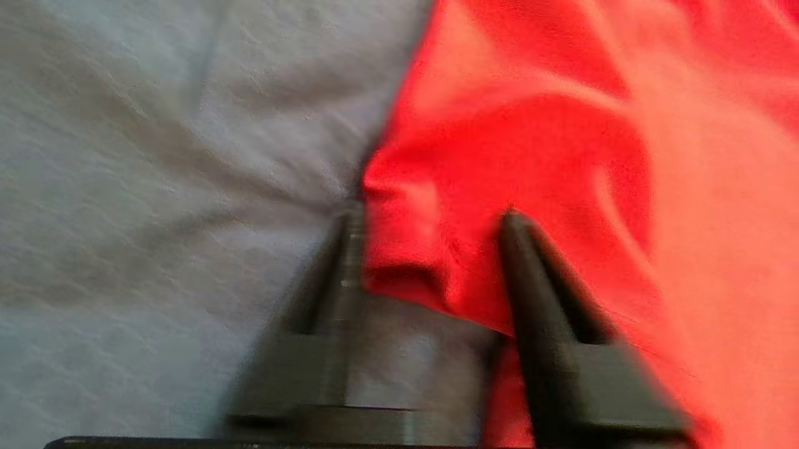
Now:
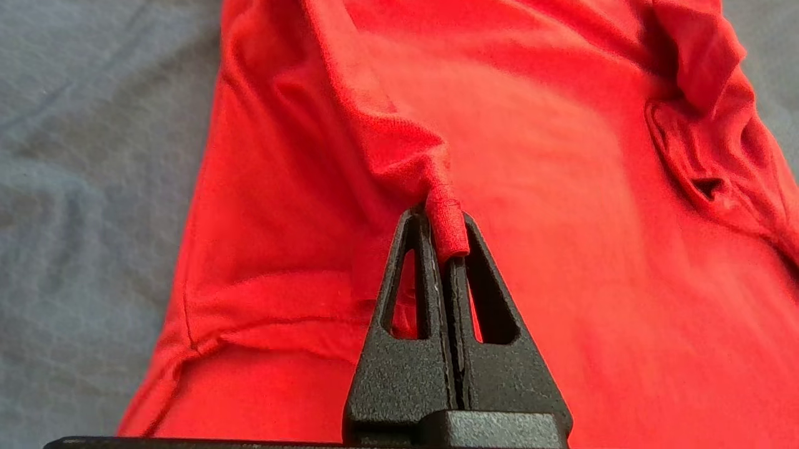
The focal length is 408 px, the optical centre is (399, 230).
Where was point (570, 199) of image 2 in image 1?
out of view
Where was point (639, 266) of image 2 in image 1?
out of view
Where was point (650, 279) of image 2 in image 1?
out of view
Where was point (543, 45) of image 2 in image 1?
out of view
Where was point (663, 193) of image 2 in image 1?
out of view
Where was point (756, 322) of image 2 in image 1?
out of view
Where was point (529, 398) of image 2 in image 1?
on the gripper
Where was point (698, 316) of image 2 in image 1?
out of view
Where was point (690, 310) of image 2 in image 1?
out of view
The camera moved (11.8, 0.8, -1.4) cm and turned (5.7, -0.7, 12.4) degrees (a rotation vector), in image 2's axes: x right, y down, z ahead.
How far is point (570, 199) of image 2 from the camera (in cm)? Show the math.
Match in image 1: out of view, so can't triangulate
Depth by eye ≈ 22.0 cm
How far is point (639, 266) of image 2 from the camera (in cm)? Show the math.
Match in image 1: out of view, so can't triangulate
Depth by eye ≈ 22.6 cm
